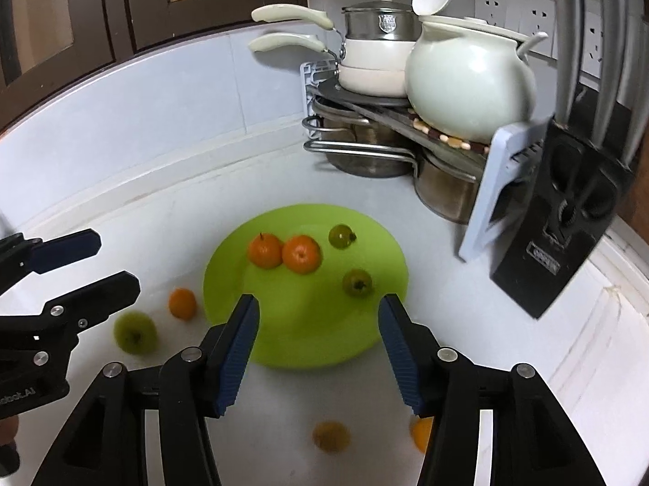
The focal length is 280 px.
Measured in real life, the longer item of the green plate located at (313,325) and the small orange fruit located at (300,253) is the green plate.
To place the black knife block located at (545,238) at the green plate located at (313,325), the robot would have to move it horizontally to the left in the image.
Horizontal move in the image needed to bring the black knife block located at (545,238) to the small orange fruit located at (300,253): left.
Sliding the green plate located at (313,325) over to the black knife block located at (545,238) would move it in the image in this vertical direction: up.
